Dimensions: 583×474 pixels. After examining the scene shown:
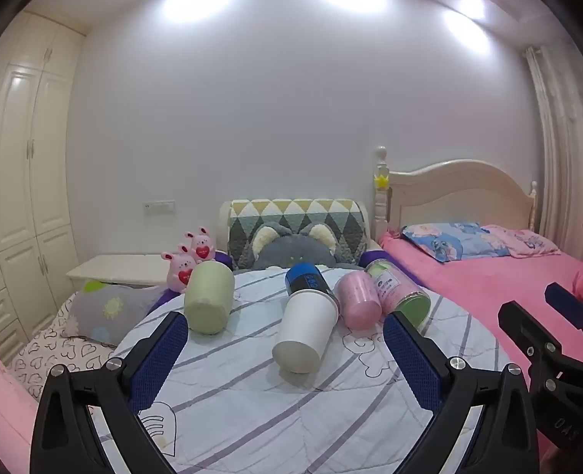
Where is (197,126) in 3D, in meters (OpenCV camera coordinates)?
(-0.520, -0.623, 1.148)

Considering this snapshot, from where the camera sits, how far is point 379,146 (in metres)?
1.195

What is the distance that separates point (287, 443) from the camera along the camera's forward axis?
0.144 metres

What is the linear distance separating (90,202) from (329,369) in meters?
1.854

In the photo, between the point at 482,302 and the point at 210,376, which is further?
the point at 482,302

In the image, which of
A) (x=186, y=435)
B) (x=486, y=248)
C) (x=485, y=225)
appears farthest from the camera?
(x=485, y=225)

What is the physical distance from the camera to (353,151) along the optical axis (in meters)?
1.206

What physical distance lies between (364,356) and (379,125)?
1.257 m

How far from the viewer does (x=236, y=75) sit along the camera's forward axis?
1066 mm

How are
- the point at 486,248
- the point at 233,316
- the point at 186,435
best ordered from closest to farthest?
the point at 186,435, the point at 233,316, the point at 486,248

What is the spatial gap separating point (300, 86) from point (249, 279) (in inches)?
43.46

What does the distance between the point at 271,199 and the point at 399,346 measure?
4.014ft

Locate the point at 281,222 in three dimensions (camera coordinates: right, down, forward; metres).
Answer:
(-0.047, -0.067, 1.108)

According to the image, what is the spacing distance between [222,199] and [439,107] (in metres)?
1.467

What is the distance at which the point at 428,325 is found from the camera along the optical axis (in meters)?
0.299

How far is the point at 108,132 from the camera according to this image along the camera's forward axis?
1.112 m

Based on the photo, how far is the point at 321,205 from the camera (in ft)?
3.894

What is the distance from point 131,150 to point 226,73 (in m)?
0.746

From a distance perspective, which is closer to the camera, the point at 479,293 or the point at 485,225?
the point at 479,293

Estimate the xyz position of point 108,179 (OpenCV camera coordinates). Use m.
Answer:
(-1.230, -0.399, 1.207)

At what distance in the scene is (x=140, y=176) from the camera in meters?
1.216

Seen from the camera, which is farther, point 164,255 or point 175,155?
point 175,155

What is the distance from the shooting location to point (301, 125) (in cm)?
116.2
